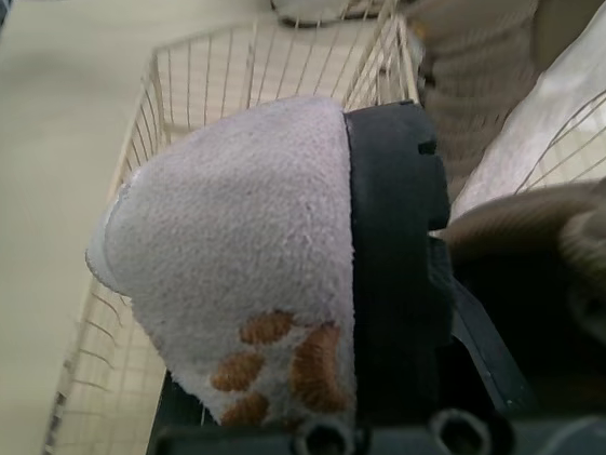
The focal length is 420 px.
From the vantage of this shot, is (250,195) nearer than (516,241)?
Yes

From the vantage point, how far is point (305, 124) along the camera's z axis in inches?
2.43

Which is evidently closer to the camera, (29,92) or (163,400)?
(163,400)

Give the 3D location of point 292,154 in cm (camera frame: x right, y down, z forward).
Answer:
(-0.1, -1.0, 5.7)

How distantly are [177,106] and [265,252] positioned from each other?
14.19 inches

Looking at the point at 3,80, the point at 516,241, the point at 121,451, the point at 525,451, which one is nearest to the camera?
the point at 525,451

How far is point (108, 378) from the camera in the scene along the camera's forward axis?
0.276m

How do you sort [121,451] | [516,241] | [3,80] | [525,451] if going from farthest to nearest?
[3,80] > [121,451] > [516,241] > [525,451]

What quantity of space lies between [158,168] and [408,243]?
38 mm

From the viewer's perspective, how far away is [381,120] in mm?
67

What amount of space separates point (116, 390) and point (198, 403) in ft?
0.830

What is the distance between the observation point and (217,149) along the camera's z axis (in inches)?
2.43

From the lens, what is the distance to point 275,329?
0.055m

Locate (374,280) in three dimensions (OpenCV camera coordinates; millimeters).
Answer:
(10, 7, 58)

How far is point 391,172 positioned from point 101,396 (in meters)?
0.282

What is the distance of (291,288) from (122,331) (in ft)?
0.905

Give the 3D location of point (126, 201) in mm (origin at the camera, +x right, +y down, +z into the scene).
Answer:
(-25, -4, 59)

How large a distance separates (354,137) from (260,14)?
17.77 inches

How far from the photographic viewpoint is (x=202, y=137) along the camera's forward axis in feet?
0.217

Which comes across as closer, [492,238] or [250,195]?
[250,195]

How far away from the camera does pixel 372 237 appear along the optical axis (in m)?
0.057

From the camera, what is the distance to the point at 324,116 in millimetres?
64

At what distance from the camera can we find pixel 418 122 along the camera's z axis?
67 mm
